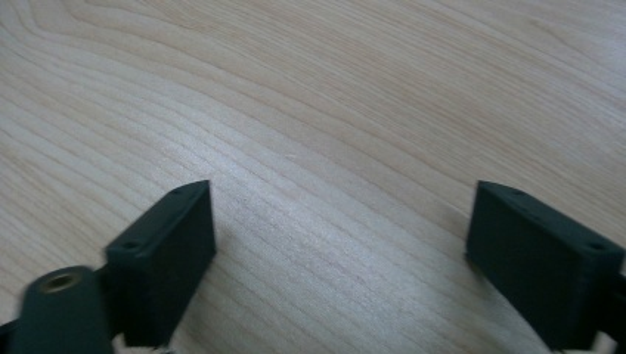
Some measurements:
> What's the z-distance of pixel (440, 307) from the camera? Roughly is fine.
The camera is 4 inches from pixel (440, 307).
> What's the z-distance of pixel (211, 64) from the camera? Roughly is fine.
The camera is 6 inches from pixel (211, 64).
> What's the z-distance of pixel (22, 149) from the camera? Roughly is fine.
The camera is 5 inches from pixel (22, 149).
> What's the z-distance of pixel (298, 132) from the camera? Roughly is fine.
The camera is 5 inches from pixel (298, 132).
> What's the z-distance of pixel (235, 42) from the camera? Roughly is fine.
The camera is 6 inches from pixel (235, 42).
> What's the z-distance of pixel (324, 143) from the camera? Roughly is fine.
The camera is 5 inches from pixel (324, 143).
